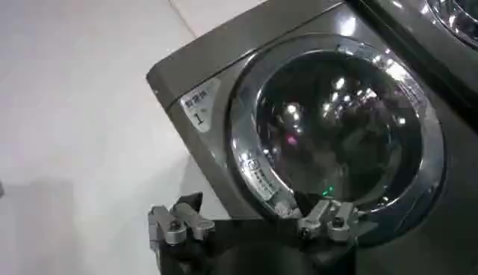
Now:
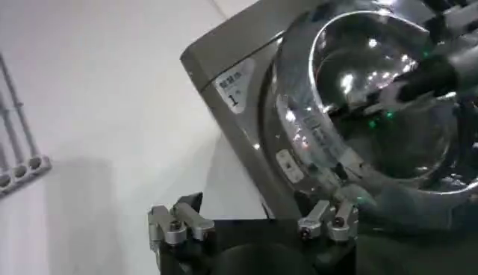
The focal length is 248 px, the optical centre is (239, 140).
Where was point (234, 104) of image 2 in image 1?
[200, 123]
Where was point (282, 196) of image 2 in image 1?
[249, 214]
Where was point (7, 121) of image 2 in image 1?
out of view
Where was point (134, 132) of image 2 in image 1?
[101, 151]
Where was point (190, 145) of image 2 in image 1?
[161, 163]
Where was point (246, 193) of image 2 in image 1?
[219, 211]
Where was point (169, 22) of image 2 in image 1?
[140, 40]
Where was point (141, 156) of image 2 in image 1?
[108, 176]
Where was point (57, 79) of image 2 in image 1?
[14, 96]
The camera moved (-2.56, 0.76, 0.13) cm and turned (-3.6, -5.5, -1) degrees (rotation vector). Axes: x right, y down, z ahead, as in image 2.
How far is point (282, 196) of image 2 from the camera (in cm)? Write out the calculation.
Match in image 1: (249, 214)
Lens distortion: small
Without the rotation = (249, 214) rotated by (3.6, 5.5, 1) degrees = (271, 198)
Parallax in x = 271 − 282 = -11 px
Pixels from centre = 271 − 239 = 32 px
Depth = (focal length × move right − pixels from centre × move ahead) / parallax = (248 × (-2.56) − 32 × 0.13) / (-11) = (-634.88 − 4.16) / (-11) = -639.04 / (-11) = 58.1 cm
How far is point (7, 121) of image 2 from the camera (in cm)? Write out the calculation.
Match in image 1: out of view, so can't triangulate
Estimated depth ≈ 145.2 cm
